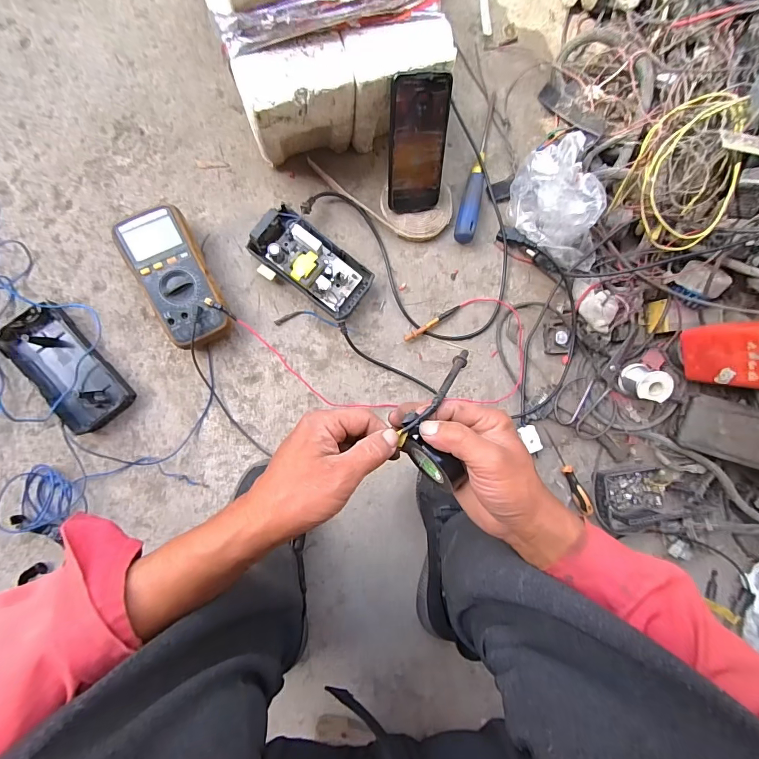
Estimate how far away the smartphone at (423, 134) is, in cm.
50.3
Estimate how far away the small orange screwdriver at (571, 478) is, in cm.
59.8
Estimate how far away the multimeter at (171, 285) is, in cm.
51.1
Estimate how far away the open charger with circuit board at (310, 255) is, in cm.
53.3
